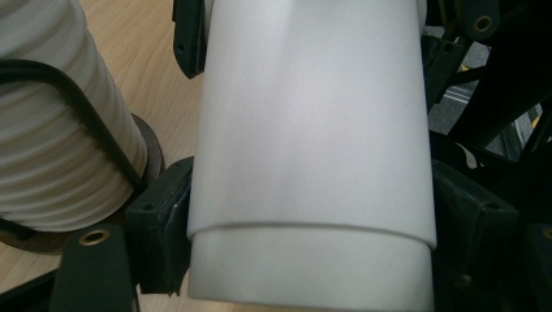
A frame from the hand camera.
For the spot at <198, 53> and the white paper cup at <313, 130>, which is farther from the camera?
spot at <198, 53>
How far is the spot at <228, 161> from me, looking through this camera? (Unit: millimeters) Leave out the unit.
66
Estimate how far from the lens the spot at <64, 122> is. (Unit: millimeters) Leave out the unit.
110
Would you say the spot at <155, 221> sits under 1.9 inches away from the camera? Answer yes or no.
No
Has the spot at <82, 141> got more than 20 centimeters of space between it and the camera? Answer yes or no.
No
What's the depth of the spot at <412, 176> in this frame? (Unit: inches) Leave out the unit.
2.6
